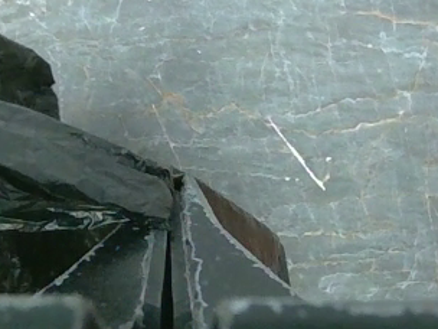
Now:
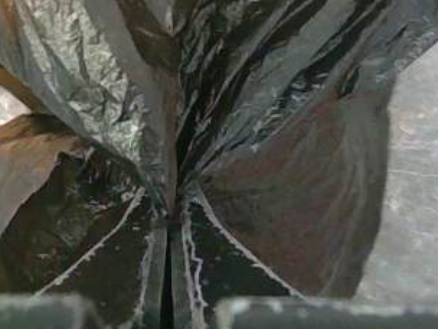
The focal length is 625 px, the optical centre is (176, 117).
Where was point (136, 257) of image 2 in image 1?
on the gripper
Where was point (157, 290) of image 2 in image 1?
on the gripper
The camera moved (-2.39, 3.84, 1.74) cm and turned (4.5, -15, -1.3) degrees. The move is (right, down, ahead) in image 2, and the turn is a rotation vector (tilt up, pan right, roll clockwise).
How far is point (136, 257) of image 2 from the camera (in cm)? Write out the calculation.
Match in image 1: it moves with the camera, so can't triangulate
Depth ≈ 9.3 cm
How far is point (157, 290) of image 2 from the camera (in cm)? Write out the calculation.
Match in image 1: it moves with the camera, so can't triangulate
Depth ≈ 8.3 cm
